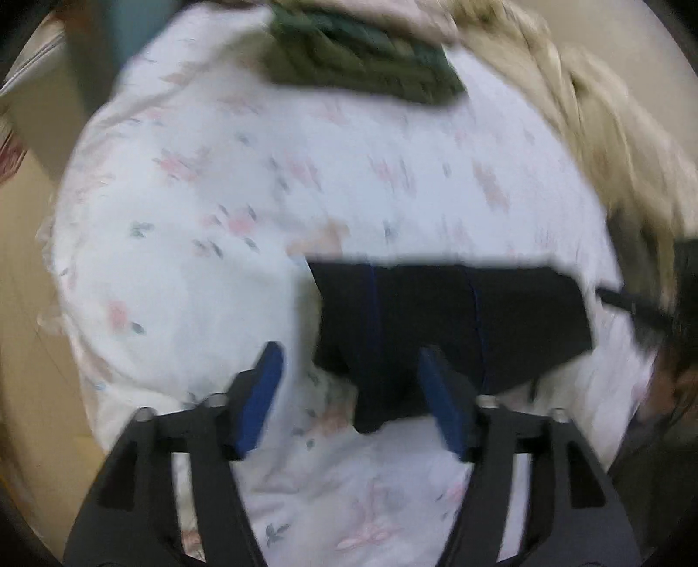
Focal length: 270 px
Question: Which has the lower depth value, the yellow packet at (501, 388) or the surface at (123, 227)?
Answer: no yellow packet visible

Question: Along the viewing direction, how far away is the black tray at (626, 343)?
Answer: black tray not visible

